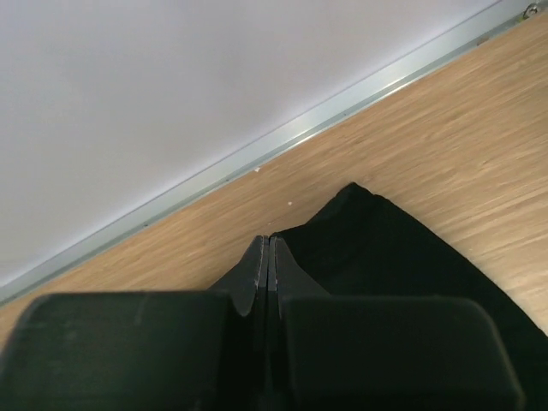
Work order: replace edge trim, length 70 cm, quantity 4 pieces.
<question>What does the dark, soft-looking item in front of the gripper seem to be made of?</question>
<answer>Fabric or cloth</answer>
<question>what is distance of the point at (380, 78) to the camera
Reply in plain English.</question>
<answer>I'd estimate 34.8 cm.</answer>
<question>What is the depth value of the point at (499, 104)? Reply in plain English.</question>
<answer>The camera is 30.4 cm from the point at (499, 104).</answer>
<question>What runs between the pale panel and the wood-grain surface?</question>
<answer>A silvery strip</answer>
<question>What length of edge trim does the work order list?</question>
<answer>The work order lists a length of 70 cm.</answer>
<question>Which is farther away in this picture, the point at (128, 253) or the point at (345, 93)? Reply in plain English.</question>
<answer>My answer is the point at (128, 253).</answer>
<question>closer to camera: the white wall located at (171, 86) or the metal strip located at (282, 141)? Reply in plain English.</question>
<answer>Going with the white wall.</answer>
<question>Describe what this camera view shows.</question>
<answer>A dark gripper with two wide fingers reaches in from the bottom of the view, with a black piece of cloth just beyond it. The cloth lies on a light brown surface with a wood-grain look. A pale, plain panel with a silvery strip along its edge fills the upper left.</answer>
